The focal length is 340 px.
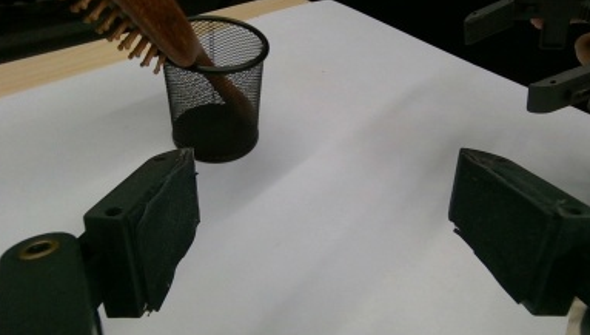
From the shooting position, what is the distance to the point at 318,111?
386mm

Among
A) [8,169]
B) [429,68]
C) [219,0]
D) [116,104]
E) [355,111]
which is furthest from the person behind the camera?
[219,0]

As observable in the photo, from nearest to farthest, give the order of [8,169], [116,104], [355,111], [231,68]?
[231,68] < [8,169] < [116,104] < [355,111]

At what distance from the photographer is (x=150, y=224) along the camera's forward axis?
7.4 centimetres

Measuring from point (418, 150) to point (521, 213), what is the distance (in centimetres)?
30.4

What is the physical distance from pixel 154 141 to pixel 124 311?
269 mm

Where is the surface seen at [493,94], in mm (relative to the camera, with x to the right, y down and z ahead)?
(289, -105, 476)

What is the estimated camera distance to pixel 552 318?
0.249 m

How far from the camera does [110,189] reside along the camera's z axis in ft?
0.903

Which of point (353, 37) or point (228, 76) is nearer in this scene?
point (228, 76)

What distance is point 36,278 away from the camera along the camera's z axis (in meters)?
0.057

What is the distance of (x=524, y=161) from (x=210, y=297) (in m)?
0.370

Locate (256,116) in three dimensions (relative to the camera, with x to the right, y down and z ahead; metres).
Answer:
(-0.035, -0.046, 0.306)

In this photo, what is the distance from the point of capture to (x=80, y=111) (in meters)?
0.333

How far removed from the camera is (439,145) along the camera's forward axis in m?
0.374

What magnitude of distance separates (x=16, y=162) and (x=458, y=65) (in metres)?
0.571

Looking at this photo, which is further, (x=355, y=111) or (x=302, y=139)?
(x=355, y=111)

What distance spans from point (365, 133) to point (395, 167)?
0.055 metres

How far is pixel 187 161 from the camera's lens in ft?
0.302

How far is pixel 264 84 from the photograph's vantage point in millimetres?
410

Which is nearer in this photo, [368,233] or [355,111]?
[368,233]

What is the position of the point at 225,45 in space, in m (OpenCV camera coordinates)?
(-0.064, -0.113, 0.312)

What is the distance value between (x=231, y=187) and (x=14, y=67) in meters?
0.327
